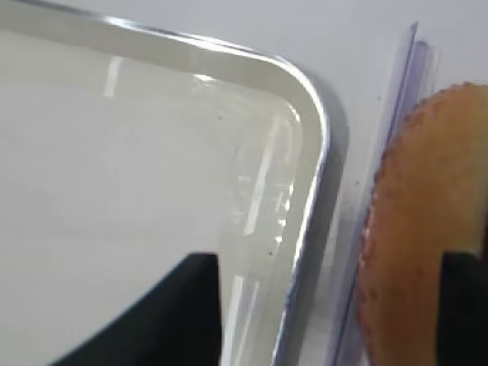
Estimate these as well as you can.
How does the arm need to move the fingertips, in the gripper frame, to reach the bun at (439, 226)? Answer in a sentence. You'd move 2.5 cm to the right, 0.5 cm up and 1.9 cm forward.
